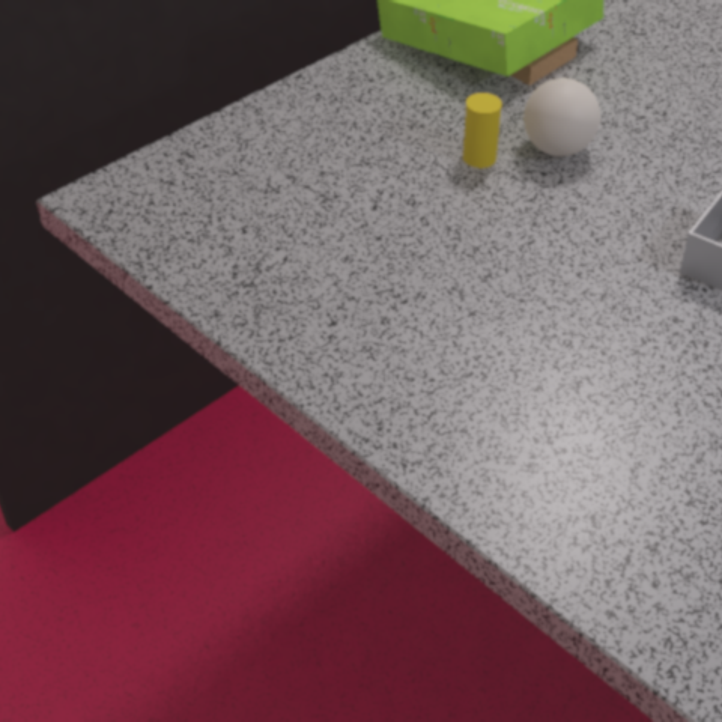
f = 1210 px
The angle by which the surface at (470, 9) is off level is 10°.
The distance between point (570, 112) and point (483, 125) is 3.0 inches.
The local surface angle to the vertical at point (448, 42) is 0°.
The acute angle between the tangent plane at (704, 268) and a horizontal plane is 90°.
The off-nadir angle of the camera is 44°.
